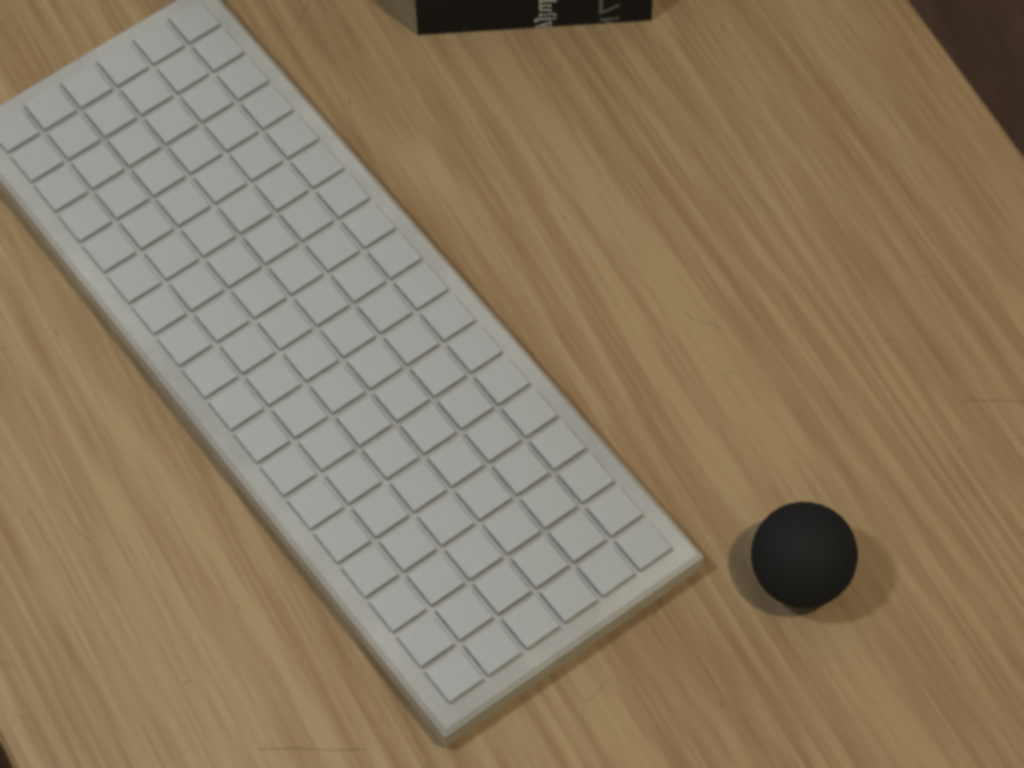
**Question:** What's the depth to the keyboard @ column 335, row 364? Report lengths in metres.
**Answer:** 1.30 m.

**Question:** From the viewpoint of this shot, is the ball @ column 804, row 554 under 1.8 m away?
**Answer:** Yes.

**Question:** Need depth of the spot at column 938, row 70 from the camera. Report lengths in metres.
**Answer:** 1.38 m.

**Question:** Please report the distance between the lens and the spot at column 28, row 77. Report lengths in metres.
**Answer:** 1.39 m.

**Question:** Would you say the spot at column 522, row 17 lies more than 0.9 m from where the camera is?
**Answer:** Yes.

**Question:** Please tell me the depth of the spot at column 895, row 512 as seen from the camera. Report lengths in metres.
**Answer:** 1.28 m.

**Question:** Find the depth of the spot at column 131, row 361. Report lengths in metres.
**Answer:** 1.32 m.

